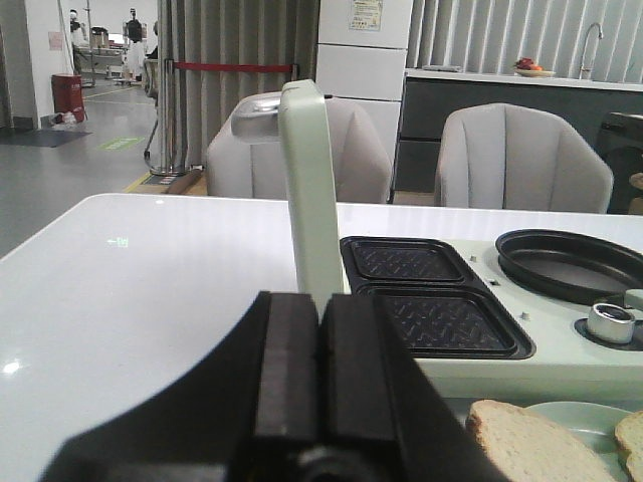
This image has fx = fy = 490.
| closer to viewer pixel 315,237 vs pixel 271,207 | Pixel 315,237. |
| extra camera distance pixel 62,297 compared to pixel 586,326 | 115 mm. |
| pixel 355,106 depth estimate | 1381 mm. |
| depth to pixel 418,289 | 468 mm. |
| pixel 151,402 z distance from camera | 73 mm. |
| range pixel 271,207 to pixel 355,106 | 608 mm. |
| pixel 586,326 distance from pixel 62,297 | 515 mm. |
